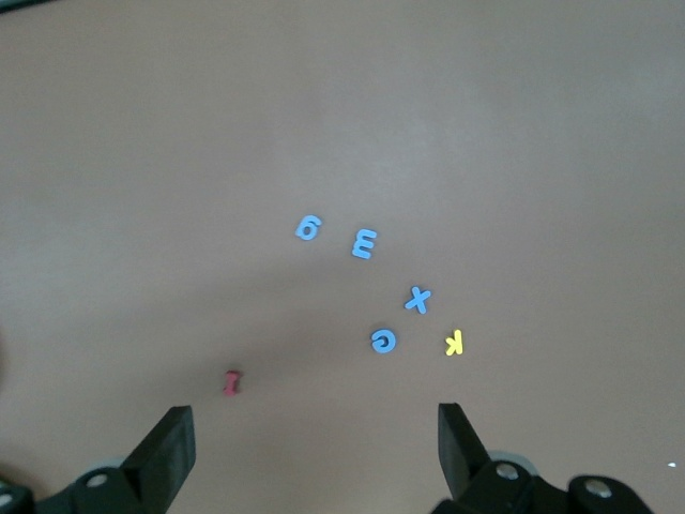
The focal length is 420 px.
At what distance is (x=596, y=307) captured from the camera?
559 millimetres

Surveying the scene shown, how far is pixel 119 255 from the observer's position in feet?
1.78

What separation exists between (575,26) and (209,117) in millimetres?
478

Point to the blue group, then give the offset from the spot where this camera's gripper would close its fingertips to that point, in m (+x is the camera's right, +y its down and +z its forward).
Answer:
[364,244], offset (0.036, -0.078, 0.380)

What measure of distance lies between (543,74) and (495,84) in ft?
0.21

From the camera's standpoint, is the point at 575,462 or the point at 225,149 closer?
the point at 225,149

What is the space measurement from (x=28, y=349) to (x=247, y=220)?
34.8cm

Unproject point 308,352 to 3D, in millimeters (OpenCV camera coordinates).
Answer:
(-49, 127, 560)

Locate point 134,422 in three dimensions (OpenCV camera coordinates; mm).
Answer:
(-291, 226, 567)

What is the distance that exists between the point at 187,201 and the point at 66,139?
0.17 meters

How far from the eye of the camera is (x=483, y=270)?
55.2cm

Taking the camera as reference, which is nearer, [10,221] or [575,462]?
[10,221]

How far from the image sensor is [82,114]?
522 millimetres

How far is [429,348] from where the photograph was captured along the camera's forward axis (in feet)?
1.84

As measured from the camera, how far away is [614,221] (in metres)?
0.55

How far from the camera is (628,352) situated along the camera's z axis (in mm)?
567

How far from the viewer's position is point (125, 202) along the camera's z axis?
1.756 feet
